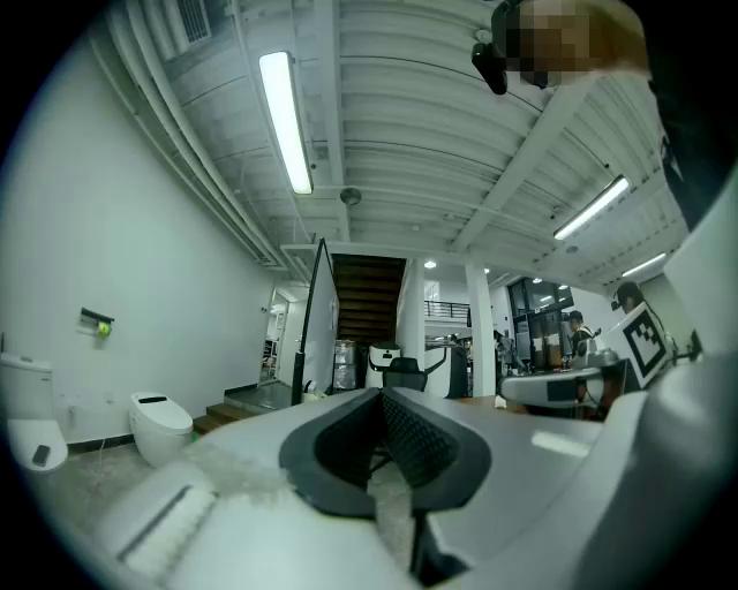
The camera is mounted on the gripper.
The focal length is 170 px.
> Find the distance between the spot at 430,180 and the camera. [metres] Round it.
1.6 meters
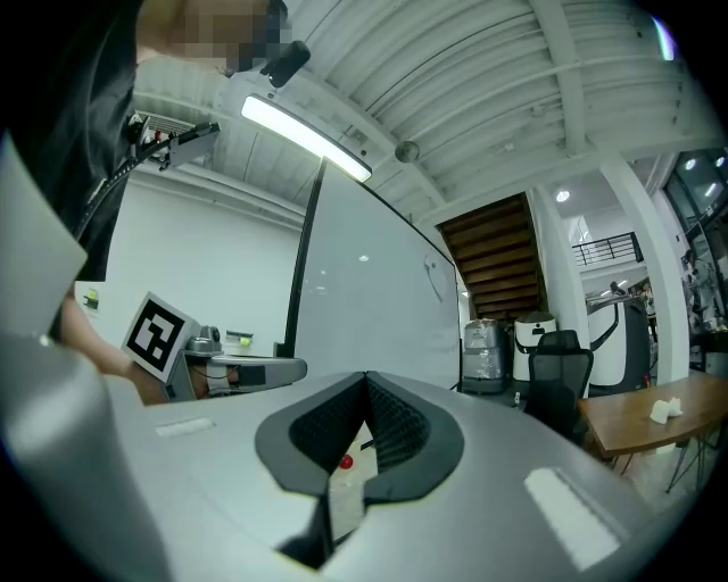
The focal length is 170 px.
> Find the distance between the spot at 470,364 and the camera. [metres] Round it.
2.1 meters
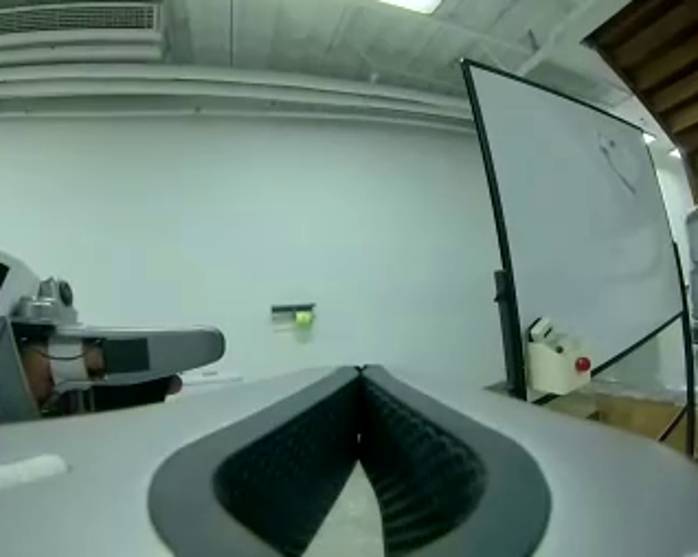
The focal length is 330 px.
> Find the distance between the spot at 402,332 and the camera. [metres] Round it.
2.5 meters
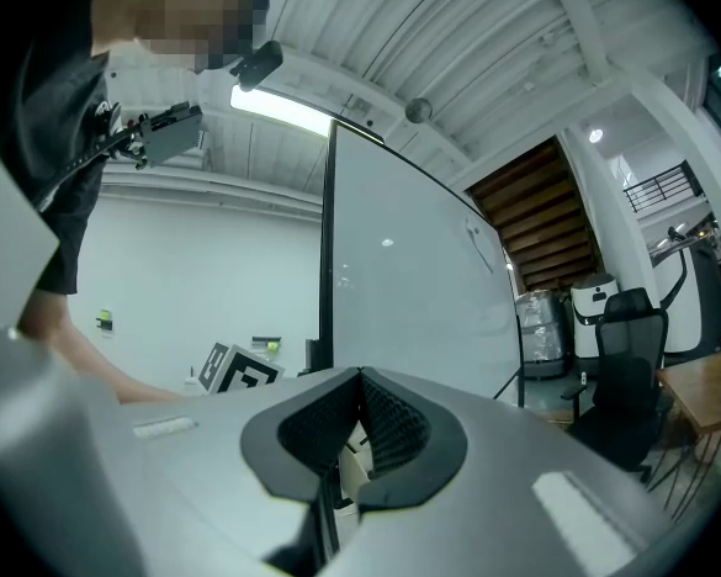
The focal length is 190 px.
> Find the distance between the spot at 519,194 and the camera. [metres] Round it.
1.7 meters
